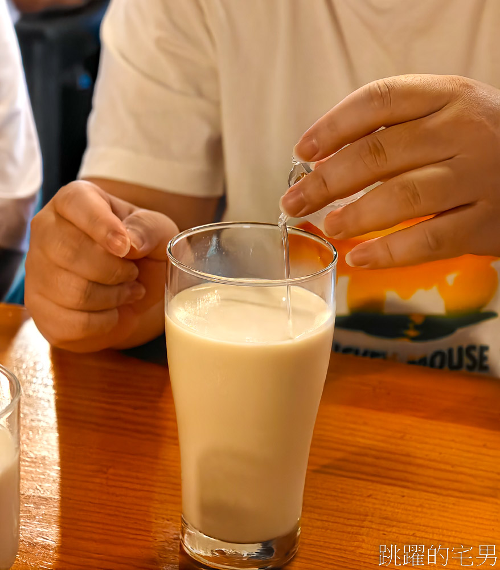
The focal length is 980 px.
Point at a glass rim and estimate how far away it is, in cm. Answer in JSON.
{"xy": [247, 280], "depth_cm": 48.6}
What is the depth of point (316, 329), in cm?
45.4
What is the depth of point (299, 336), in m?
0.449
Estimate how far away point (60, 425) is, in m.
0.540
